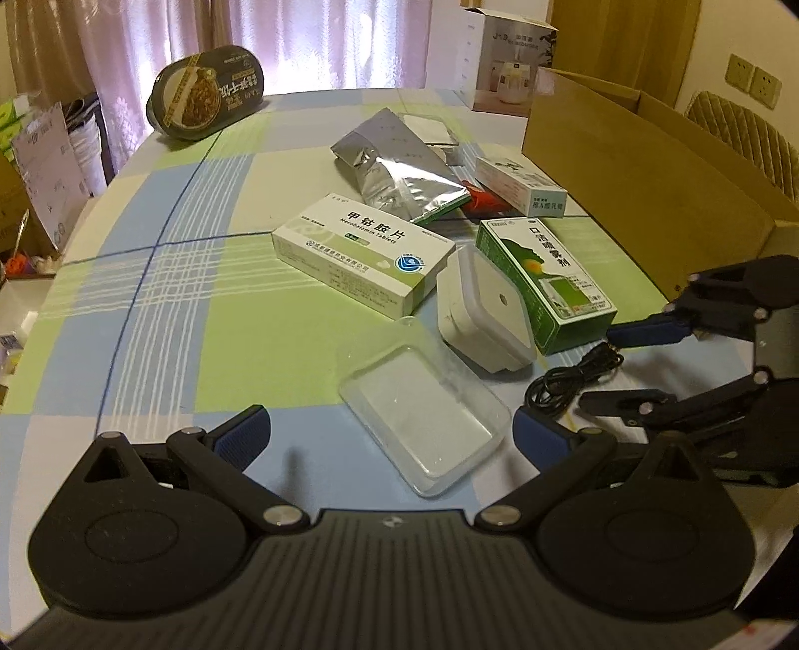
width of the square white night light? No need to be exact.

3 inches

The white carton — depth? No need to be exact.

19 inches

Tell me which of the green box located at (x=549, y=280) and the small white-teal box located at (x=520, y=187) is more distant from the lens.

the small white-teal box

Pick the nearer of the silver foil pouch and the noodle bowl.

the silver foil pouch

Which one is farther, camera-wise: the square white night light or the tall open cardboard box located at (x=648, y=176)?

the tall open cardboard box

